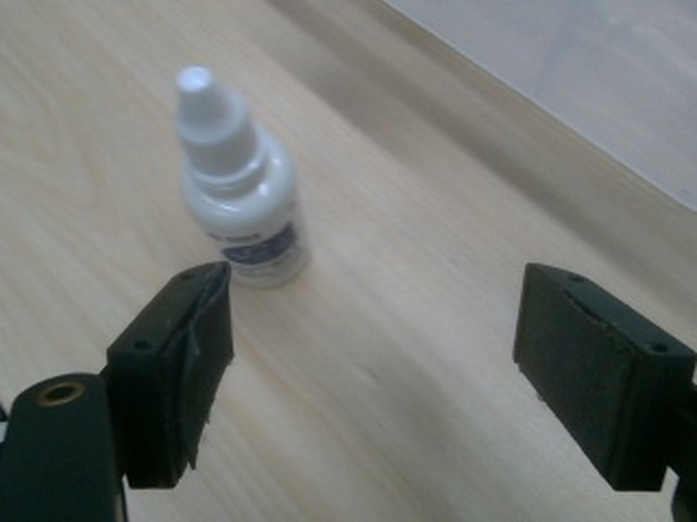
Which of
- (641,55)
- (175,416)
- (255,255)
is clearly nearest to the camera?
(175,416)

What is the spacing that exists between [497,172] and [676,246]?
6.4 centimetres

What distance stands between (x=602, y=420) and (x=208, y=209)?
0.308ft

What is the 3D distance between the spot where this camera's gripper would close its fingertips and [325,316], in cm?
4.8

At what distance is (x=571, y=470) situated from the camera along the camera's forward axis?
14.0 centimetres

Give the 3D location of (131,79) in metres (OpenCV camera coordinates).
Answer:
(-0.092, -0.077, 0.197)

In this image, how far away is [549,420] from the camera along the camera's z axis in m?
0.145

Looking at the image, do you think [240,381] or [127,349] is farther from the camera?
[240,381]

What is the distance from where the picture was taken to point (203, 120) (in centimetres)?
9.9

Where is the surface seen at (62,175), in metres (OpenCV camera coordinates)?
(-0.112, -0.034, 0.181)

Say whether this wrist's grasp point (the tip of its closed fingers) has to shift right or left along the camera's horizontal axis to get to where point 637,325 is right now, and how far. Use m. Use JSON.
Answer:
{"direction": "right", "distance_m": 0.040}

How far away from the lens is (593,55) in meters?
0.193

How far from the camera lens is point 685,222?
0.546 ft

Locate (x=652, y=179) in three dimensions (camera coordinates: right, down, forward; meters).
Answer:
(0.109, -0.029, 0.173)

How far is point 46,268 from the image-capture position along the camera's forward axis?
0.166m

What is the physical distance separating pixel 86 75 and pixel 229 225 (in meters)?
0.135

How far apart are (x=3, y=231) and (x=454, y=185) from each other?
169mm

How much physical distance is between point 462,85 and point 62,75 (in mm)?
170

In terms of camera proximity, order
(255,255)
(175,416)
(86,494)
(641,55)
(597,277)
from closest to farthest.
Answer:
(86,494)
(175,416)
(255,255)
(597,277)
(641,55)

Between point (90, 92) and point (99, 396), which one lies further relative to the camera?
point (90, 92)

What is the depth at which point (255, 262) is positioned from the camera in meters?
0.141

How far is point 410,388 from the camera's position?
0.149 m

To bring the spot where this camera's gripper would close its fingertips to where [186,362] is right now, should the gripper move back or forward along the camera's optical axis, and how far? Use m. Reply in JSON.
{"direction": "back", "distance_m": 0.041}

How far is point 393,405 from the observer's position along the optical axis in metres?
0.148

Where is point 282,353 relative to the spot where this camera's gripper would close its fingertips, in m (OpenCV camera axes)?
(-0.026, 0.024, 0.041)

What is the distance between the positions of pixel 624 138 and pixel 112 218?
19.3cm
